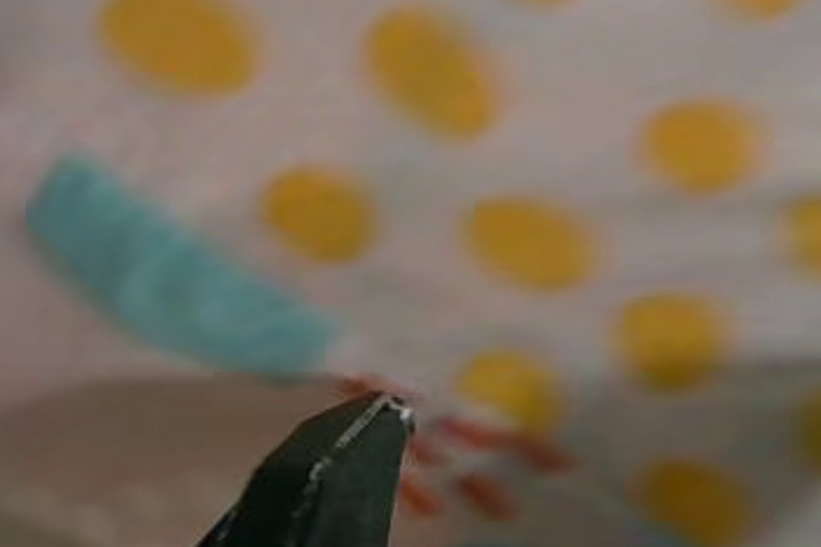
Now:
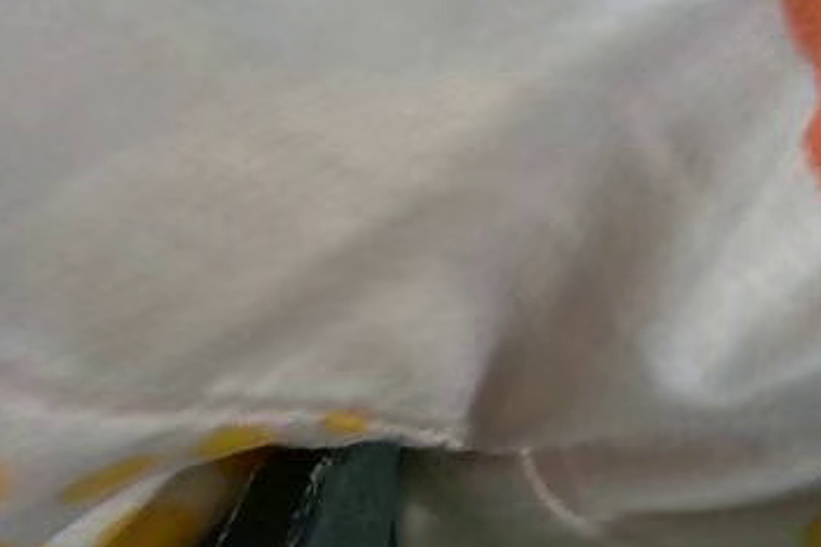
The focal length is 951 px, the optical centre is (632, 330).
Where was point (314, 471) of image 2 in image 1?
on the gripper
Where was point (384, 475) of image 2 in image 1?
on the gripper
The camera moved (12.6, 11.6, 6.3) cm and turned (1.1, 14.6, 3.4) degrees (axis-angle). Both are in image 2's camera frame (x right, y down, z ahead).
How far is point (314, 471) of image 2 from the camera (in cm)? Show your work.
Same point in image 1: it moves with the camera, so can't triangulate
Depth ≈ 8.1 cm
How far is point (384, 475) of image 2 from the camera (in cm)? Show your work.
Same point in image 1: it moves with the camera, so can't triangulate
Depth ≈ 9.4 cm
